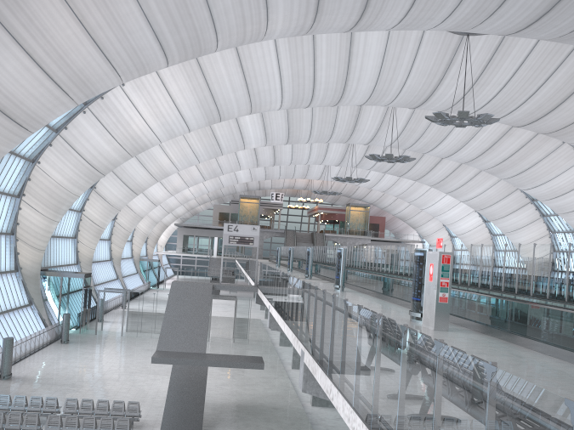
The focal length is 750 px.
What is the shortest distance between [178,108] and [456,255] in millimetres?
24644

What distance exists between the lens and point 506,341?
1584 cm

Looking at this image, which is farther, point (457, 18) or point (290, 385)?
point (290, 385)

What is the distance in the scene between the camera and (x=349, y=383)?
8.02m

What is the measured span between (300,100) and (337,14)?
18.1 metres

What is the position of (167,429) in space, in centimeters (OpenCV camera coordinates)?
(-412, 743, 2584)

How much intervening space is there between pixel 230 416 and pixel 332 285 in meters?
10.7

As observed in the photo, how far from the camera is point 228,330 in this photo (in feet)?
193

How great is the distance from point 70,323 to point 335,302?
146 ft

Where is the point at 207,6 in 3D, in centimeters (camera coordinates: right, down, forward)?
(-289, -753, 2755)

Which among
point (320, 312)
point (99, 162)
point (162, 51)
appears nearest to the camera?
point (320, 312)

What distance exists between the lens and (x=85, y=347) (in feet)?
146

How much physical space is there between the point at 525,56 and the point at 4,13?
29.8m

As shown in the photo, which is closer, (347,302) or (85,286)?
(347,302)

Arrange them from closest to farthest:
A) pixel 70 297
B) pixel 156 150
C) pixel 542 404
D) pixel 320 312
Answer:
pixel 542 404 < pixel 320 312 < pixel 70 297 < pixel 156 150

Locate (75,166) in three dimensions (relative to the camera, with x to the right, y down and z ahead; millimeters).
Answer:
(-12663, -2913, 45266)

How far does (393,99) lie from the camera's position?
4961 cm

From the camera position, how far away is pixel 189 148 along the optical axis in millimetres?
63542

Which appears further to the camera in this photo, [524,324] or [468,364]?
[524,324]

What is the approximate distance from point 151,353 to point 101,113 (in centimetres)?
1421

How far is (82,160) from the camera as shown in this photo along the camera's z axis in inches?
1781

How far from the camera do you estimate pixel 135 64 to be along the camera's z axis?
29.7m

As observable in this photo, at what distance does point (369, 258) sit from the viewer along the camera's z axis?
4022 centimetres
